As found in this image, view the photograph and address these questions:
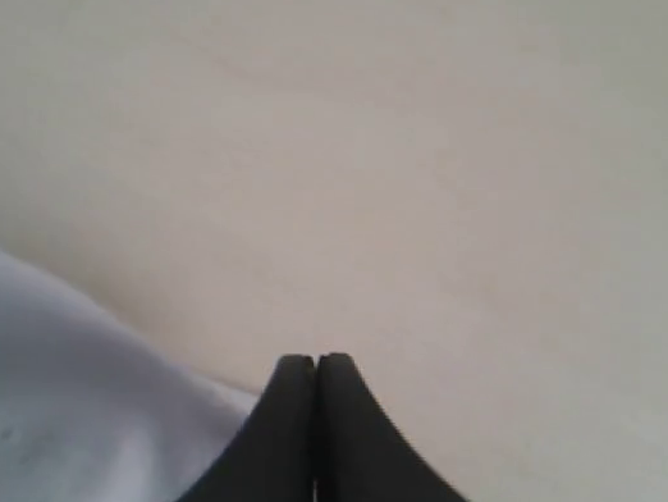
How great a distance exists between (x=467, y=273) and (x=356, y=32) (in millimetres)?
78

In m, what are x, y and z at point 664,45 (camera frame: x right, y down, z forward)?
(0.100, -0.063, 0.195)

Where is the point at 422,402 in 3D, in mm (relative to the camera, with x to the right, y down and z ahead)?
(23, 39, 164)

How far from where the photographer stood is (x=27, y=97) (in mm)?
171

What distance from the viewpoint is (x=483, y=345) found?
6.65 inches

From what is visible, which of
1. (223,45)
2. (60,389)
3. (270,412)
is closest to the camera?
(270,412)

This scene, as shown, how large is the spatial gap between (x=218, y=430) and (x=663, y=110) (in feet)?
0.511

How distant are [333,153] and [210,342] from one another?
62 millimetres

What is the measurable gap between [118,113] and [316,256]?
6.8 centimetres

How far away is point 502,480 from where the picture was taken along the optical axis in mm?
162

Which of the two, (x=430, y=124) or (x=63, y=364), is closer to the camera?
(x=63, y=364)

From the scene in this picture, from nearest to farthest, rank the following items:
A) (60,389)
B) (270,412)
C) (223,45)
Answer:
(270,412), (60,389), (223,45)

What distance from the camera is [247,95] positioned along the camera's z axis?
17.8cm

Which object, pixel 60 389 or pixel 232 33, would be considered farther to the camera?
pixel 232 33

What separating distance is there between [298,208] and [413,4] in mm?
73

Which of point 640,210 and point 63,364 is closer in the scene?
point 63,364

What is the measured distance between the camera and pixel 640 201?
0.183 metres

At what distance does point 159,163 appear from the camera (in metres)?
0.171

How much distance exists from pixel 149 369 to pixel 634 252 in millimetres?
134

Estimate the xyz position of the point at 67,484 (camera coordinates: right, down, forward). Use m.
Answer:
(-0.062, 0.054, 0.147)

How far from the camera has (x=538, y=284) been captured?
6.87 inches

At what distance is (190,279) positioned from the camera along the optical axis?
164 millimetres

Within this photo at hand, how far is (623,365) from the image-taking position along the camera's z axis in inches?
6.77
